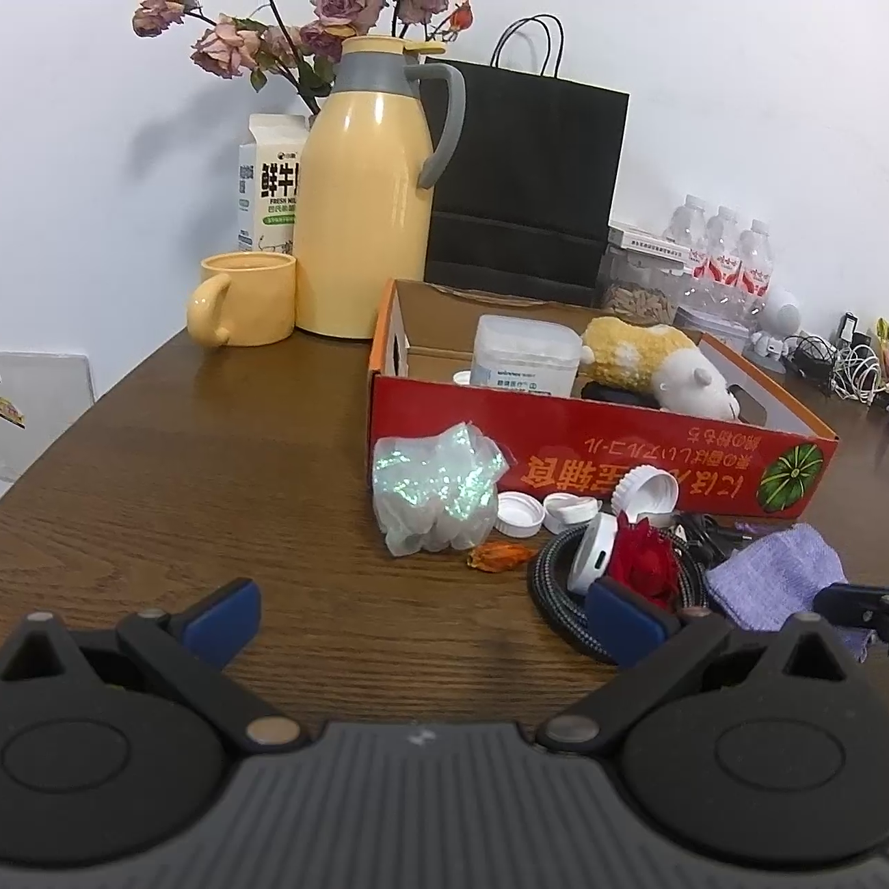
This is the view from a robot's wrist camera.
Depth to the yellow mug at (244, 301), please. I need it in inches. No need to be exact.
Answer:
17 inches
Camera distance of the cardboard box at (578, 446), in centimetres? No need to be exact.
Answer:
27 centimetres
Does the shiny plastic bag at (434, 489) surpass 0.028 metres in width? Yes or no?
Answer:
yes
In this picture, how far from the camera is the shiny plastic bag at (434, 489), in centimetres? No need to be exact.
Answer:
22 centimetres
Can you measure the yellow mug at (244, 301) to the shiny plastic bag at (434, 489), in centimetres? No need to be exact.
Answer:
32 centimetres
